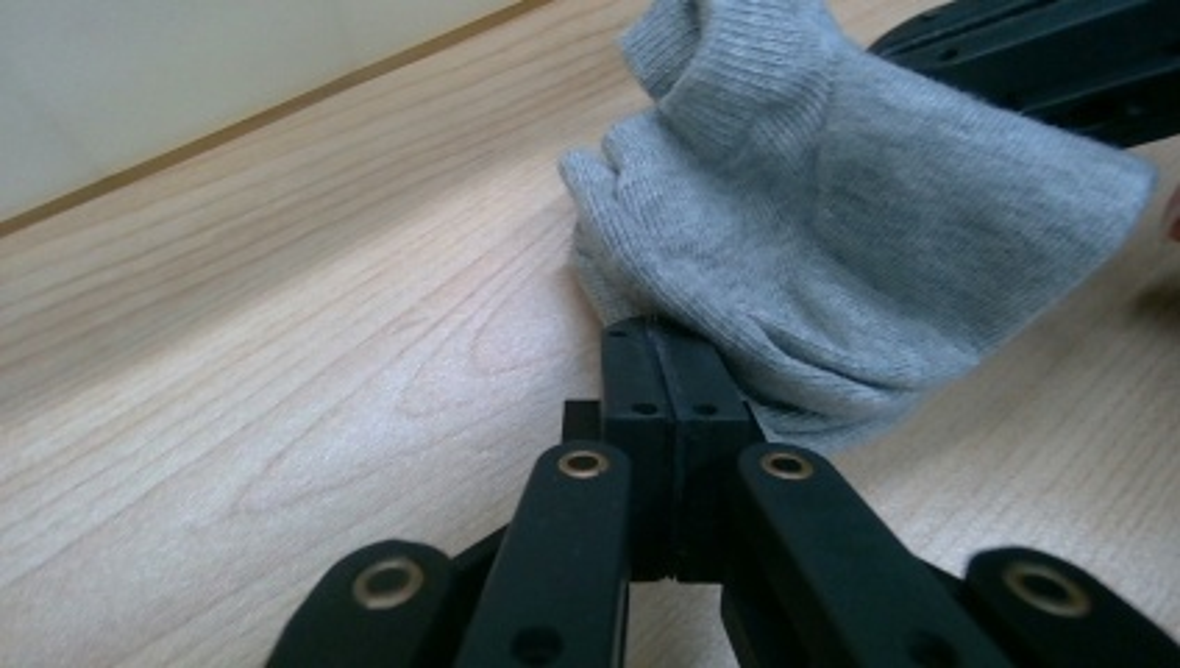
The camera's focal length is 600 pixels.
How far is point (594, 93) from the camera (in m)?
0.15
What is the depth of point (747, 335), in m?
0.09
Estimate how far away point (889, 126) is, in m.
0.08
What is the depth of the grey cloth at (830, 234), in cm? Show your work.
Physical size ≈ 6.5 cm
Endpoints: (615, 128), (1017, 327)
Apparent size = √((1017 - 615)² + (327 - 128)²) = 449 px
Distance = focal length × physical size / apparent size = 600 × 6.5 / 449 = 8.7 cm
